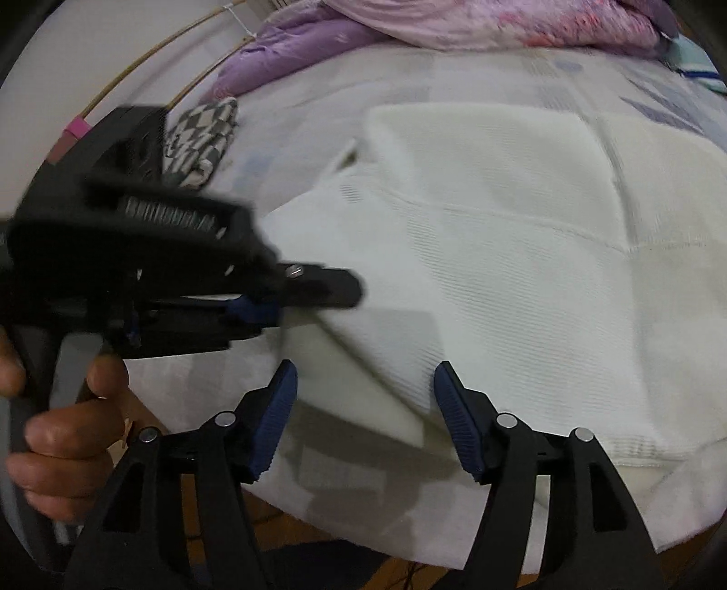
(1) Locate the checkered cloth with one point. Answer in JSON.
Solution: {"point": [200, 136]}
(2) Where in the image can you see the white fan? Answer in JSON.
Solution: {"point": null}
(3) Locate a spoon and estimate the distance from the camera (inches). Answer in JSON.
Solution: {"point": null, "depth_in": null}
